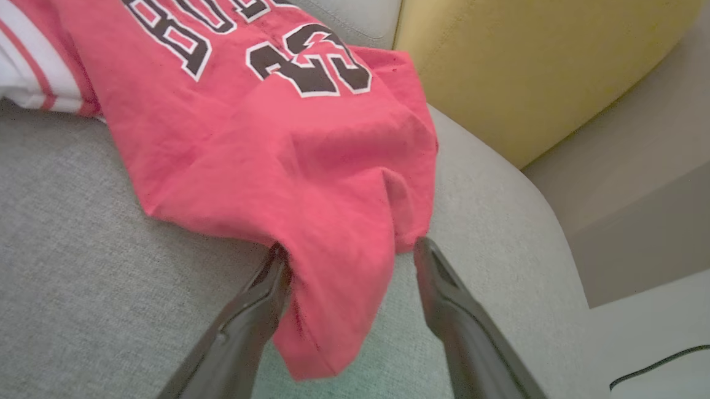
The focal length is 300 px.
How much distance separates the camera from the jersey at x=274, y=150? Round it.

I'd say 0.13 m.

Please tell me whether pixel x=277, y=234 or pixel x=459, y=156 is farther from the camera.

The farther one is pixel x=459, y=156.

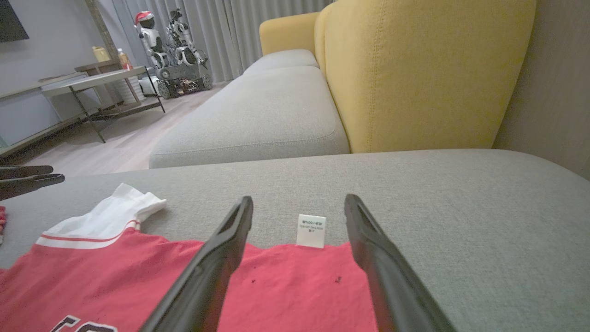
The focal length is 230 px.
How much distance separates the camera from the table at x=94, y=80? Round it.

I'd say 1.63 m.

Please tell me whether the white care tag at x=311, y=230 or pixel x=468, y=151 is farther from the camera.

The farther one is pixel x=468, y=151.

